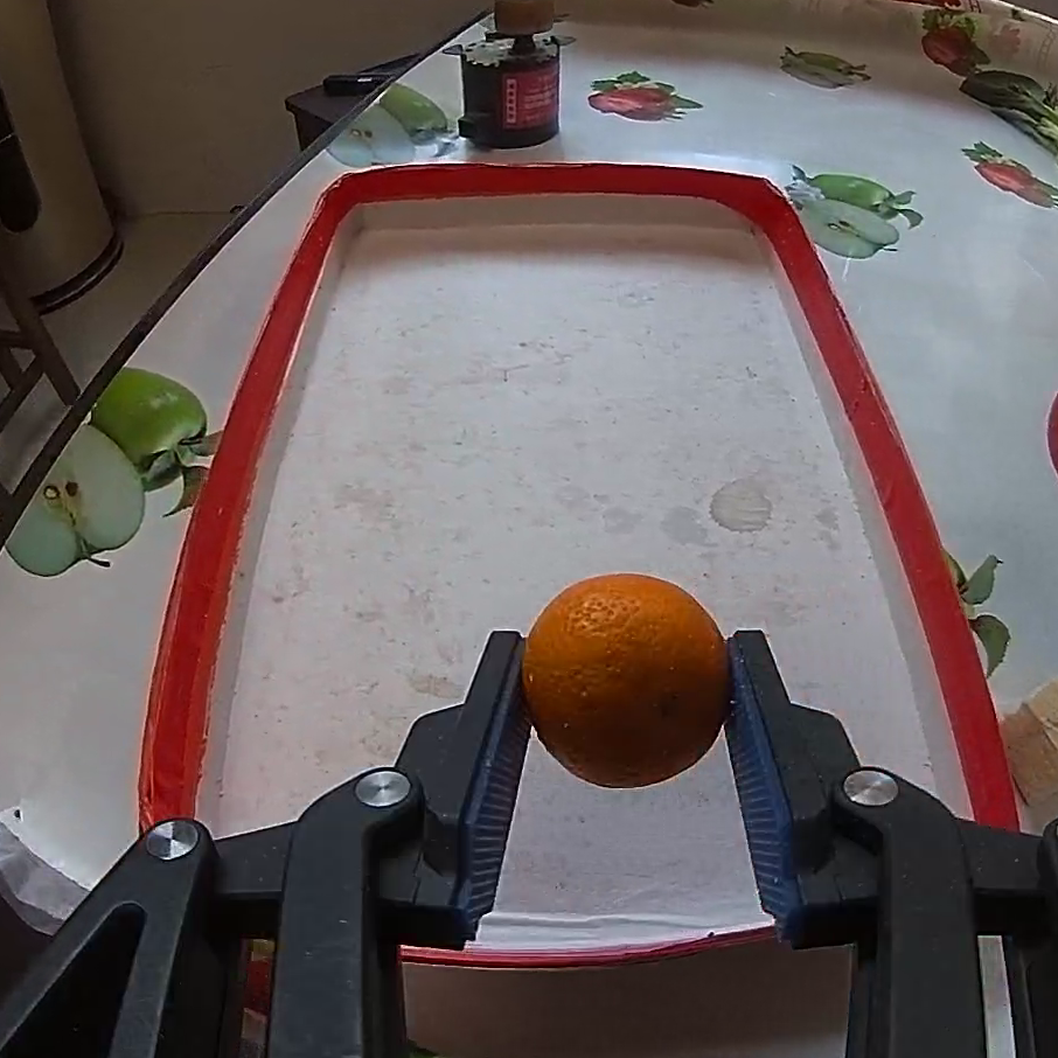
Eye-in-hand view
Query: How wide is the orange @ (x=624, y=661) where the fingers would close on it? A rough figure will do. Tell me briefly.
Result: About 3 cm across.
Query: Tell me the distance from the viewpoint to the orange @ (x=624, y=661). A rough figure will do. Tell me briefly.
Result: It's about 10 cm away.
Query: For this image, determine the depth of the tray. A rough figure will do. Tell me briefly.
Result: I'd estimate 26 cm.
